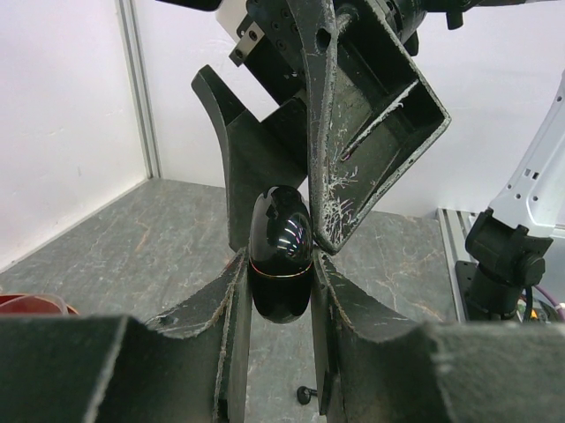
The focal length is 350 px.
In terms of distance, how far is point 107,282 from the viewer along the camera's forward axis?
54.1 cm

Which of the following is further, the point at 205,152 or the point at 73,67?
the point at 205,152

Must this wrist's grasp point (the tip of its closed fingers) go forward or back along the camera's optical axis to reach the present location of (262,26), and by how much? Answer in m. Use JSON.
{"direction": "forward", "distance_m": 0.031}

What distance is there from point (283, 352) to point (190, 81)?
63.8 centimetres

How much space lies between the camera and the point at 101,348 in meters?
0.032

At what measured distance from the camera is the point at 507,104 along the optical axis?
2.144 feet

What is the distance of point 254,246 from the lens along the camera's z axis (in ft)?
0.398

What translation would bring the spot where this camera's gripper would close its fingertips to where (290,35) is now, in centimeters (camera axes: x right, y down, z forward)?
(0.3, -10.9, 2.5)

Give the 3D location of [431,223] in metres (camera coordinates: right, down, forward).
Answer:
(0.302, 0.022, 0.724)

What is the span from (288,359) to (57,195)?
1.823ft

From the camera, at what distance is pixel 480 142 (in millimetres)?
696

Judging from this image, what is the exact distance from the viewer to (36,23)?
581 mm

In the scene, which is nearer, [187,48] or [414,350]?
[414,350]

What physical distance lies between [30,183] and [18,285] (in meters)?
0.191

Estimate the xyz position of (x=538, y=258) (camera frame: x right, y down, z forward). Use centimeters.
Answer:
(30.9, 5.7, 42.2)

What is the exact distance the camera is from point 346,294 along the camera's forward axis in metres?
0.095

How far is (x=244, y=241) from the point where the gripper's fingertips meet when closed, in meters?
0.070

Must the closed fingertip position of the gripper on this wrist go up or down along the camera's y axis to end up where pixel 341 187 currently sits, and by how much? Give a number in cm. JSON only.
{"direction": "up", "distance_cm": 2.9}

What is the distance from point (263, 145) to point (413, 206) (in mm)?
642

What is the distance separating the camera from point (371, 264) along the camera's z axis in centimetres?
59.6

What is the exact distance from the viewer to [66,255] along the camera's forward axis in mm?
599

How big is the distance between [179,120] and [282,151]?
0.688m

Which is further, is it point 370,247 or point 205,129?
point 205,129

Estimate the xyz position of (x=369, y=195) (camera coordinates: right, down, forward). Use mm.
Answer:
(34, -7, 144)

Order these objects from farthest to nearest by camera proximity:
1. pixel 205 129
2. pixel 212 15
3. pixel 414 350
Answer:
pixel 205 129, pixel 212 15, pixel 414 350

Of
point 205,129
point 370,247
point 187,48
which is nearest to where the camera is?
point 370,247

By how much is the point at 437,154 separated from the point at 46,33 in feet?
2.540
